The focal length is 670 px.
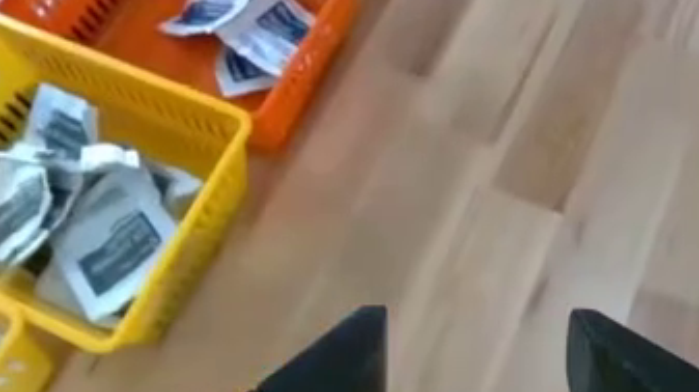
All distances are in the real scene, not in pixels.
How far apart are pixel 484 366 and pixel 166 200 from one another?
0.163 metres

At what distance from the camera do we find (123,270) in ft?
0.951

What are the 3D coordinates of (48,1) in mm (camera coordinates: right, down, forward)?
(-149, -97, 358)

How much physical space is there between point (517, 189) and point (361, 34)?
0.125 meters

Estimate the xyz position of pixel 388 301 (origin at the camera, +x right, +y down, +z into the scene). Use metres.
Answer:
(0.019, 0.049, 0.307)

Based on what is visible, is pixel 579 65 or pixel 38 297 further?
pixel 579 65

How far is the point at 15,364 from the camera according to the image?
0.893ft

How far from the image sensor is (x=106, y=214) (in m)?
0.301

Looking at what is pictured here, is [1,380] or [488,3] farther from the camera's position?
[488,3]

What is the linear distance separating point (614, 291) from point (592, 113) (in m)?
0.096

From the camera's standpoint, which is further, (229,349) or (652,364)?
(229,349)

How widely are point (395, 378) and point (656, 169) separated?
0.164 m

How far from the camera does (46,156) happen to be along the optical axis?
1.022ft

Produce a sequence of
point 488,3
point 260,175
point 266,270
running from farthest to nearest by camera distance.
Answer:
point 488,3 → point 260,175 → point 266,270

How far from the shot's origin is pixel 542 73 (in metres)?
0.352

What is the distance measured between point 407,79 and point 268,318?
14.4cm

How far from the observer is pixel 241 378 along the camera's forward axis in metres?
0.300

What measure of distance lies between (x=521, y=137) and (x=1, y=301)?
0.240 metres

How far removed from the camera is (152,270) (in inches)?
10.43

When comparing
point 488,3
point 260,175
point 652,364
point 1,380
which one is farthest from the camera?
point 488,3

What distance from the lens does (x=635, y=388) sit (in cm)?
7.5

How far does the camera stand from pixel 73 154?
1.019ft

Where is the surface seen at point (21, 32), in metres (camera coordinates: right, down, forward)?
(-0.147, -0.074, 0.324)
